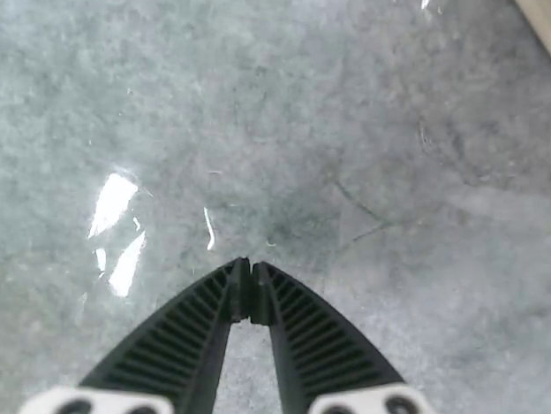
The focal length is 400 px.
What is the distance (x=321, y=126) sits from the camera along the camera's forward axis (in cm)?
13.0

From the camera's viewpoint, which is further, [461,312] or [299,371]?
[461,312]

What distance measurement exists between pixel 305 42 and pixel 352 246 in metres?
0.069

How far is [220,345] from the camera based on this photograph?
0.103m

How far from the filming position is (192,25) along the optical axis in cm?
12.6

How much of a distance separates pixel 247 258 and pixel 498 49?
10.5 centimetres

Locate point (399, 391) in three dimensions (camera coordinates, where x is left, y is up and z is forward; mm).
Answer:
(-24, -35, 76)

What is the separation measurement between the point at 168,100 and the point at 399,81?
7.5 centimetres

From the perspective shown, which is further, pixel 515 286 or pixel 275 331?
pixel 515 286

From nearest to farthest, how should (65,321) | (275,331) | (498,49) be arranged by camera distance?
(275,331)
(498,49)
(65,321)

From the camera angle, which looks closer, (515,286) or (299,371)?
(299,371)

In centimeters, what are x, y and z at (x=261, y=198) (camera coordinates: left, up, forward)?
(0.5, 0.3, 13.6)

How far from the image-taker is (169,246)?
0.141m

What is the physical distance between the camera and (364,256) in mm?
139

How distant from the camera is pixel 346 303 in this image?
14.3 centimetres

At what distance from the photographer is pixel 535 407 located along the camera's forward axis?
14.8 centimetres

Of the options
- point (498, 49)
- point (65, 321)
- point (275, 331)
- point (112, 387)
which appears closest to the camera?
point (112, 387)

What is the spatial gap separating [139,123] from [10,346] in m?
0.099

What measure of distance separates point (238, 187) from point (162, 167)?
0.026m

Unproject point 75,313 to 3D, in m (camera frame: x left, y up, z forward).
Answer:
(0.073, -0.039, 0.147)

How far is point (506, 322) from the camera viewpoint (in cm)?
14.2

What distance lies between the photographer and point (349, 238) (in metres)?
0.138
